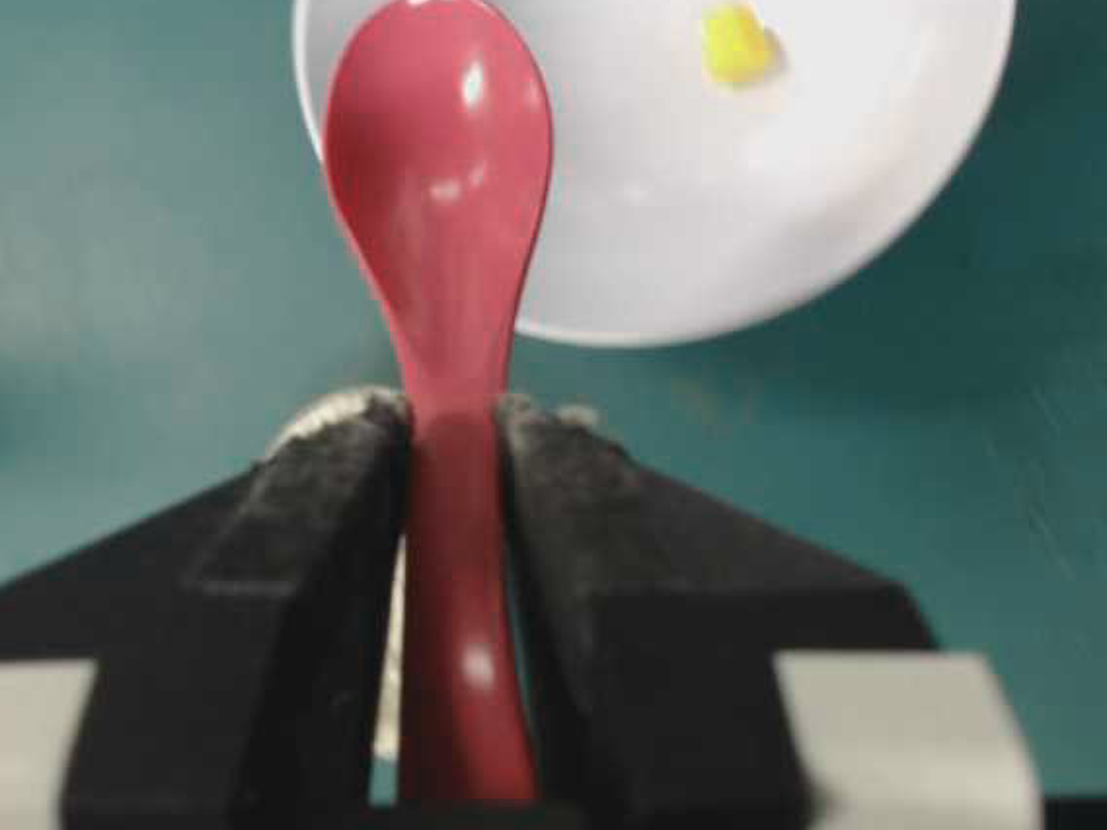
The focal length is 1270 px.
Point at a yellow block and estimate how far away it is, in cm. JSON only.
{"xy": [735, 43], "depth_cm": 30.3}
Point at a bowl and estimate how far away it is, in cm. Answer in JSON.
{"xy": [874, 188], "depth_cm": 27.4}
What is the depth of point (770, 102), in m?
0.309
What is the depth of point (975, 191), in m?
0.309
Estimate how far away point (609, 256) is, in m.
0.302
